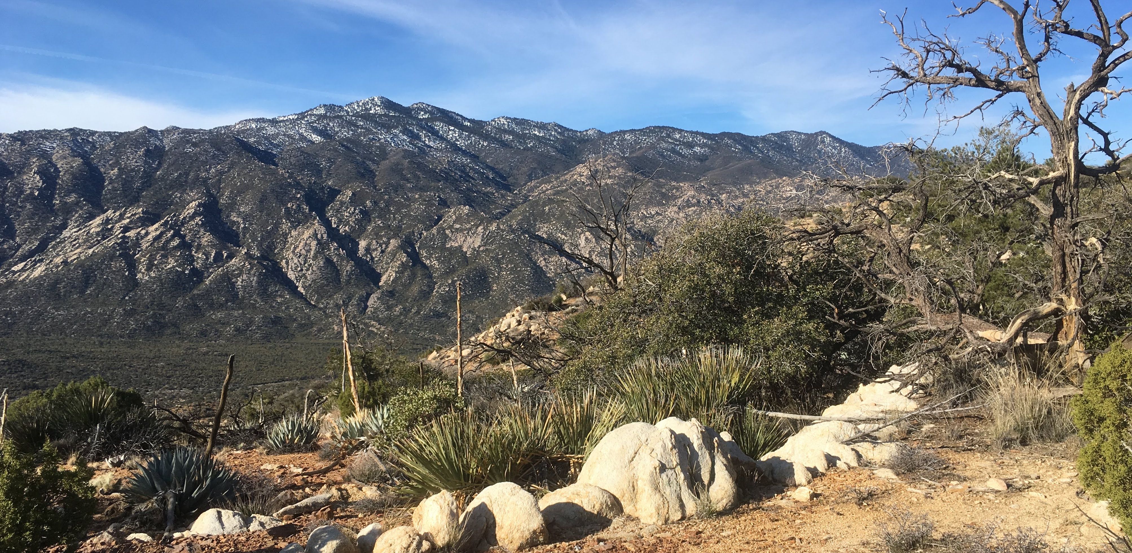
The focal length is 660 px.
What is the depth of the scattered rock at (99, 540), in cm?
529.3
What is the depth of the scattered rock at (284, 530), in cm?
587.5
